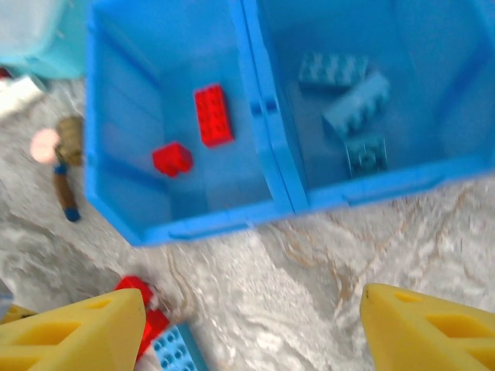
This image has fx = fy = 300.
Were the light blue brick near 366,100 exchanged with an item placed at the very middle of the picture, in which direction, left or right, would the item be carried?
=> right
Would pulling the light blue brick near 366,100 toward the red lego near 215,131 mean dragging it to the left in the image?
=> yes
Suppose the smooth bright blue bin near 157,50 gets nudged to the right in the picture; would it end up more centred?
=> yes
